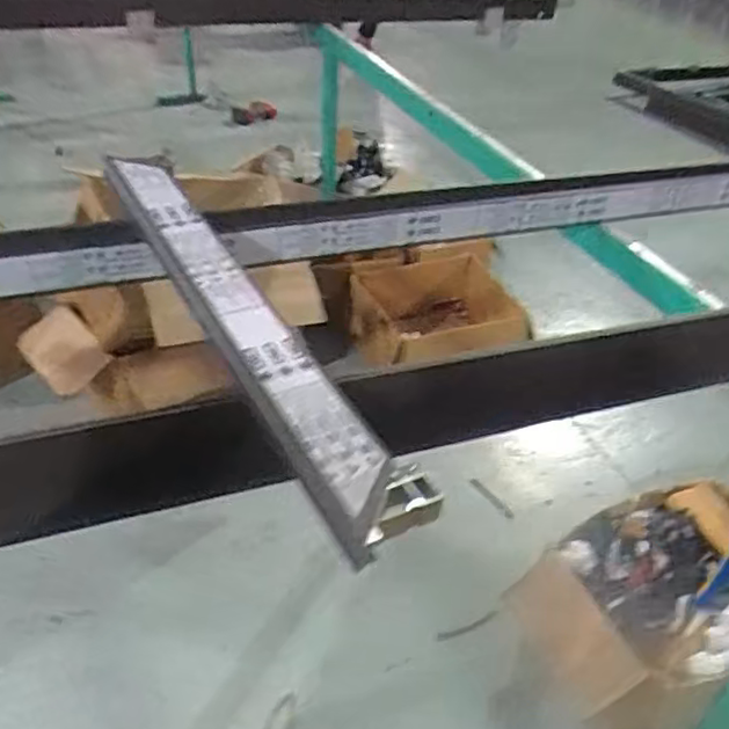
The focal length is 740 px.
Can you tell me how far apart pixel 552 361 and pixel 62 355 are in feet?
4.82

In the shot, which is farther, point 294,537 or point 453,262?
point 453,262

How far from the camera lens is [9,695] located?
4.755ft

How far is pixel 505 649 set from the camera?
4.901ft

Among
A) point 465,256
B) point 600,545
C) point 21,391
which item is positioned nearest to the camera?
point 600,545

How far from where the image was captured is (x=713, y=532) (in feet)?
5.11

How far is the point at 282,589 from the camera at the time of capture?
1649 millimetres

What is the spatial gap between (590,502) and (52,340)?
1483 mm

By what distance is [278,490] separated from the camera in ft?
5.71

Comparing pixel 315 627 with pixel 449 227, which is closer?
pixel 449 227

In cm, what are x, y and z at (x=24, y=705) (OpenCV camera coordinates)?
(-65.4, 65.9, 143.7)

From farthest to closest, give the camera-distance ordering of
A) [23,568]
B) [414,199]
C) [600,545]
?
[23,568], [600,545], [414,199]

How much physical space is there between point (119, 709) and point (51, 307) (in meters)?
1.03

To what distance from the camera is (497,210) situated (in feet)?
4.03

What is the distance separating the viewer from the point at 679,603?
1.35 meters

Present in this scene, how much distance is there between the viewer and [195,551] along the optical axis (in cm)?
173.5

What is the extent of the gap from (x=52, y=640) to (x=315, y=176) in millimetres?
1796

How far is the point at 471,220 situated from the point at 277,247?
32.9 cm

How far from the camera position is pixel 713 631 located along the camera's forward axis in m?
1.34

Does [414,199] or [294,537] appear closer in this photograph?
[414,199]

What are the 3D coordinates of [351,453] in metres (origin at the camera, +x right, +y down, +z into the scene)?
(-0.011, 0.081, 0.665)

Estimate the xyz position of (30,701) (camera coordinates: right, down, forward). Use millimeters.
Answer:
(-647, 656, 1446)

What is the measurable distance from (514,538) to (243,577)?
0.70 meters
